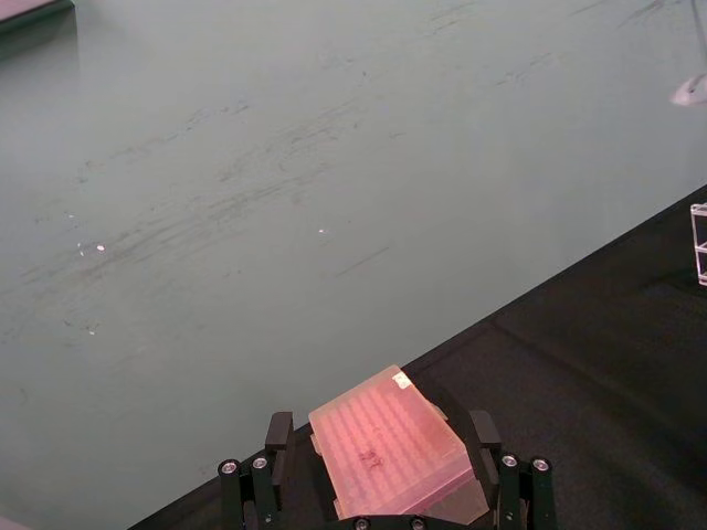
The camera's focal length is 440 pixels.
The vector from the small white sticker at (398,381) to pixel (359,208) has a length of 48 cm.
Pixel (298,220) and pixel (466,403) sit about 46 cm from each other.
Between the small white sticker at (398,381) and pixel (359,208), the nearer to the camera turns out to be the small white sticker at (398,381).
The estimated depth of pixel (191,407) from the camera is 73 cm.
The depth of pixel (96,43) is 59 cm.
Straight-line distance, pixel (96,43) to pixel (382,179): 46 cm.
